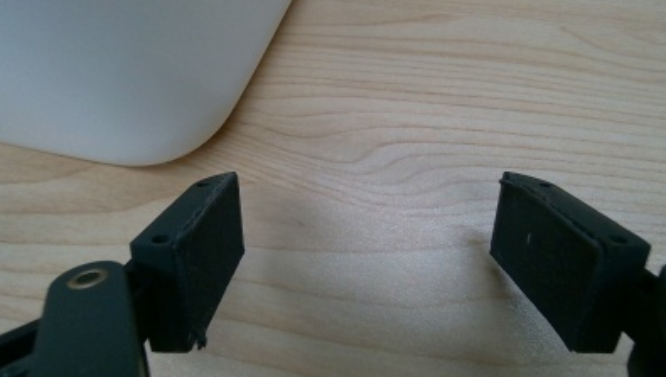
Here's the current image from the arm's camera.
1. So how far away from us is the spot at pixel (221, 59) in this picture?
It's 0.112 m away.
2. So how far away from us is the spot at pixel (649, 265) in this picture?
It's 0.102 m away.
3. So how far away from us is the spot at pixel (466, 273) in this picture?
It's 0.106 m away.
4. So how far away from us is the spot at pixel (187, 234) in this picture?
It's 0.069 m away.
